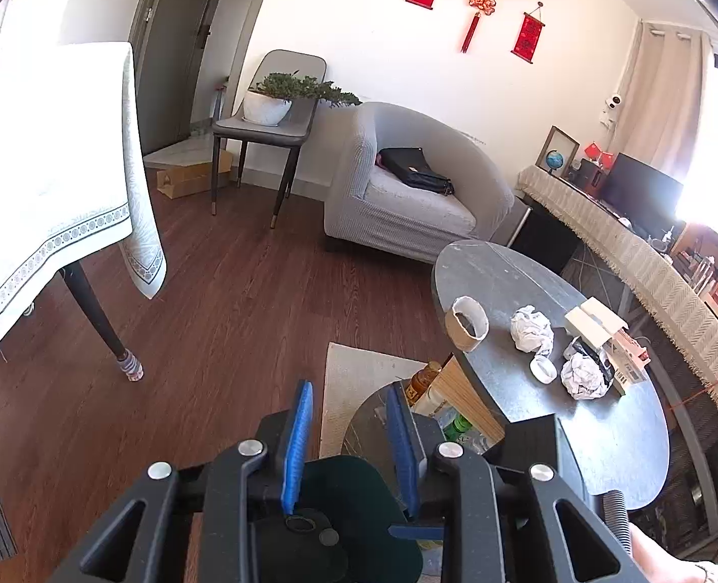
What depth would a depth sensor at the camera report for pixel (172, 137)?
Along the camera's viewing axis, pixel (172, 137) is 78.2 inches out.
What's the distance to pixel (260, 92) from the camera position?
Seen from the camera, pixel (260, 92) lies at a depth of 42.3 inches.
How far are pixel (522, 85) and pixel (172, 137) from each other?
The direct distance between pixel (522, 85) and pixel (172, 137) works out to 99.9 inches.
